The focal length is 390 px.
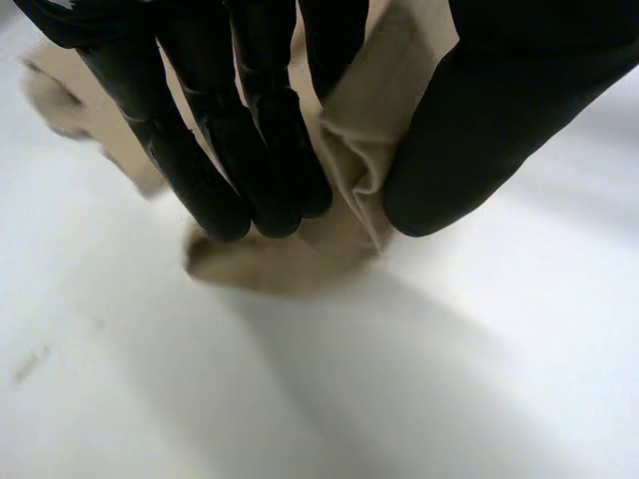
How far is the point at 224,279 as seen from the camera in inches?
9.74

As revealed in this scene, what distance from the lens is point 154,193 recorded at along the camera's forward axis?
0.304m

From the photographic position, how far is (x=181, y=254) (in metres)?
0.271
